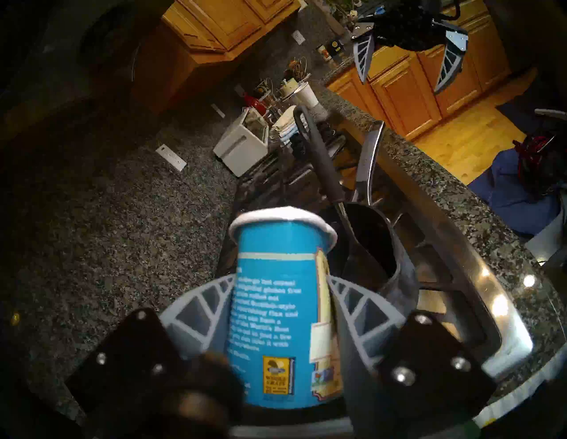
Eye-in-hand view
- depth of pixel x=122, y=216
Measure in millimetres. Leave out the unit.
= 492
- How far is pixel x=105, y=203 from where the picture was taken, in millimetres? Leave out the unit.
= 468
- what is distance between pixel x=470, y=326 and pixel x=122, y=216
Measure in millimetres. Leave out the unit.
= 671
- Which of these is closer to the viewer: pixel x=223, y=28 or pixel x=140, y=127?
= pixel x=140, y=127
- i need the depth for pixel x=222, y=114
Measure in millimetres. Leave out the unit.
= 1372
- pixel x=445, y=193 or pixel x=470, y=326 nearer to camera
= pixel x=470, y=326
